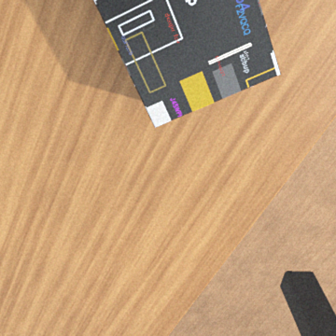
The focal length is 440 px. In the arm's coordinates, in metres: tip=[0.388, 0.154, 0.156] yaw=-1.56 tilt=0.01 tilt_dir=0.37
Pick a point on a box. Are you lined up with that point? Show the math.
Box: pixel (189, 50)
Spot straight below the gripper: (103, 81)
Offset right in the image ~ 0.040 m
Offset up in the image ~ 0.030 m
Image right, in the arm's axes = (cos(yaw), sin(yaw)) = (cos(-1.56), sin(-1.56)) = (0.011, -1.000)
Image up, in the arm's axes = (-sin(yaw), cos(yaw)) = (1.000, 0.011)
Move = offset right * image right + offset up * image up = 0.040 * (0.011, -1.000) + 0.030 * (1.000, 0.011) = (0.030, -0.040) m
Goal = tip + move = (0.388, 0.154) + (0.030, -0.040) = (0.418, 0.114) m
Distance to move = sqrt(0.030**2 + (-0.040)**2) = 0.050 m
Lined up (within 0.02 m)? 0.050 >= 0.02, so no
